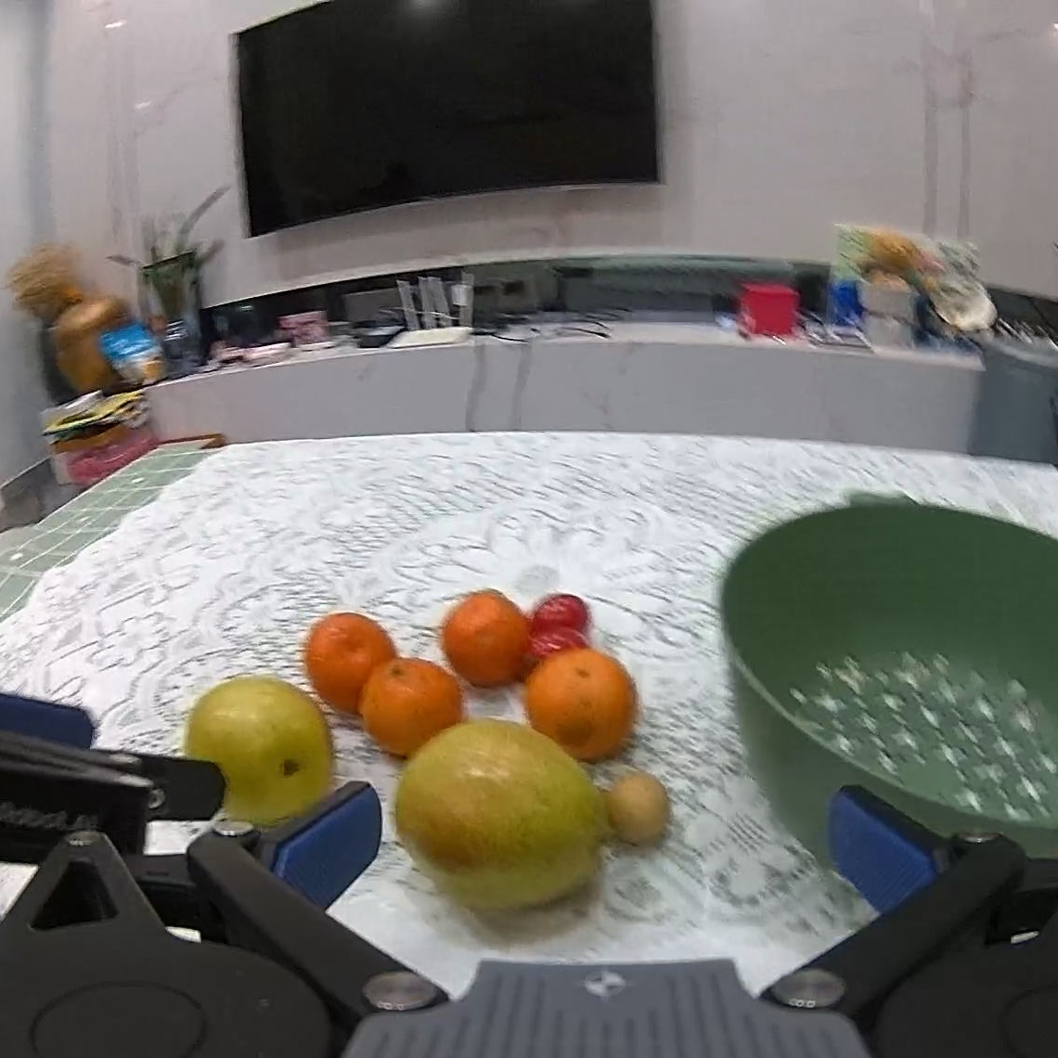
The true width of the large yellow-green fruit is 0.069 metres.
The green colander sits 0.309 metres from the camera.
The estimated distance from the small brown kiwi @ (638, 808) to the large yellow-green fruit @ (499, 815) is 0.059 metres.
